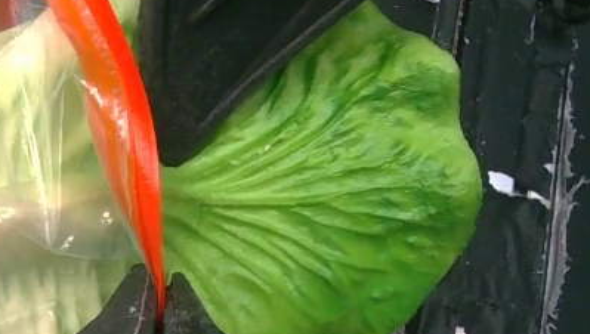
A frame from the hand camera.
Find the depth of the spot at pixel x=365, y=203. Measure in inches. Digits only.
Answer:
6.2
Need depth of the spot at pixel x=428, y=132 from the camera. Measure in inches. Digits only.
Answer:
6.5
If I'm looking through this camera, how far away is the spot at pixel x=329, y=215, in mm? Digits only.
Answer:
155
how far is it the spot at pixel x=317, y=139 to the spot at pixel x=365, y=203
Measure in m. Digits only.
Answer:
0.019
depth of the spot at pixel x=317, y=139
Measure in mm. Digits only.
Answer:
159
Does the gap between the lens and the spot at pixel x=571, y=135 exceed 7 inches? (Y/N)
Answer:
Y
